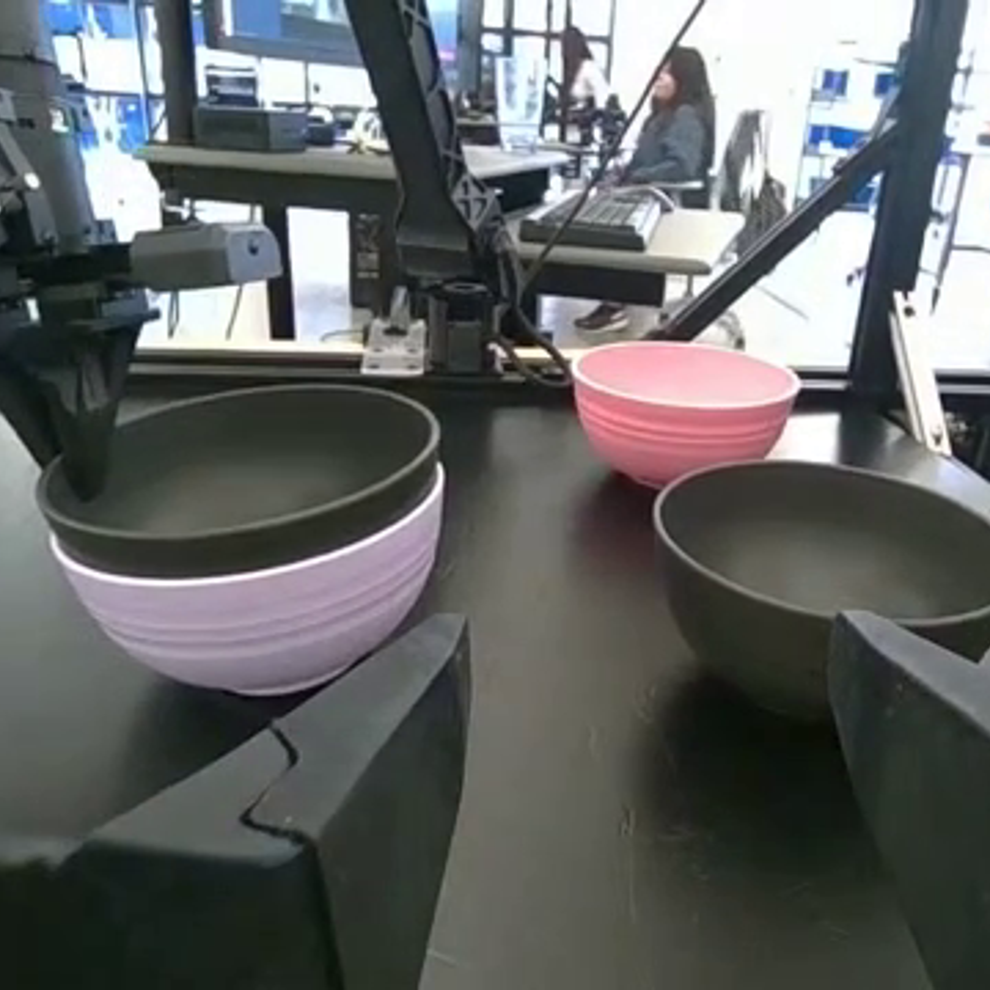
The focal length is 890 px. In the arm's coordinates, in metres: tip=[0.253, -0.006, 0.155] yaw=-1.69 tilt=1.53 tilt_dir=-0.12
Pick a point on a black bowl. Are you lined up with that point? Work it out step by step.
Black bowl: at (248, 471)
Spot straight below the gripper: below the picture
Error right in the picture ≈ -0.158 m
Error up in the picture ≈ 0.296 m
Picture right, in the arm's axes = (cos(yaw), sin(yaw)) = (cos(-1.69), sin(-1.69)) = (-0.119, -0.993)
Picture up, in the arm's axes = (-sin(yaw), cos(yaw)) = (0.993, -0.119)
Move = error right × picture right + error up × picture up = -0.158 × (-0.119, -0.993) + 0.296 × (0.993, -0.119) = (0.313, 0.122) m
Goal = tip + move = (0.253, -0.006) + (0.313, 0.122) = (0.566, 0.116) m
Distance to move = √(0.313² + 0.122²) = 0.336 m
Lined up (within 0.02 m)? 0.336 ≥ 0.02, so no
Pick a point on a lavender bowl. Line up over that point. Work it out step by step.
Lavender bowl: at (262, 606)
Spot straight below the gripper: below the picture
Error right in the picture ≈ -0.113 m
Error up in the picture ≈ 0.177 m
Picture right, in the arm's axes = (cos(yaw), sin(yaw)) = (cos(-1.69), sin(-1.69)) = (-0.119, -0.993)
Picture up, in the arm's axes = (-sin(yaw), cos(yaw)) = (0.993, -0.119)
Move = error right × picture right + error up × picture up = -0.113 × (-0.119, -0.993) + 0.177 × (0.993, -0.119) = (0.189, 0.091) m
Goal = tip + move = (0.253, -0.006) + (0.189, 0.091) = (0.442, 0.085) m
Distance to move = √(0.189² + 0.091²) = 0.210 m
Lined up before moving (within 0.02 m)? 0.210 ≥ 0.02, so no
